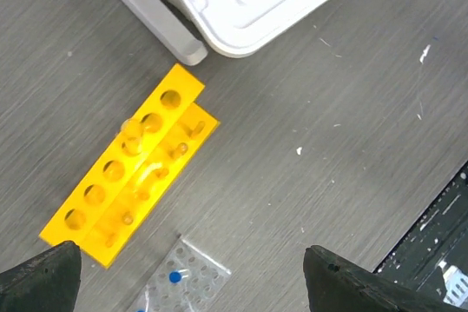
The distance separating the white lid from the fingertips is twenty-seven centimetres.
